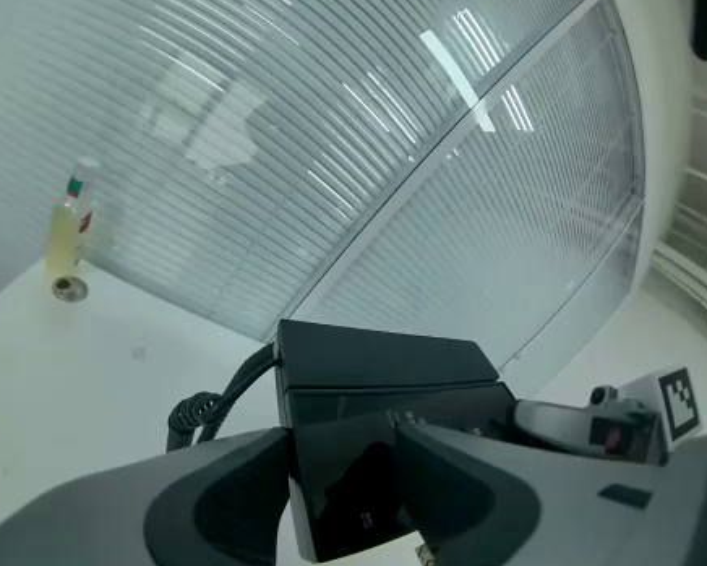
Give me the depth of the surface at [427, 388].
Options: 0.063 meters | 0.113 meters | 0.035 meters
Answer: 0.113 meters
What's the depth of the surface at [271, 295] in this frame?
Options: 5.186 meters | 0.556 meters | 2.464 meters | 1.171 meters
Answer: 0.556 meters
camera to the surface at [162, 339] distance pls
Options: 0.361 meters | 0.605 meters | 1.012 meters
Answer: 0.361 meters
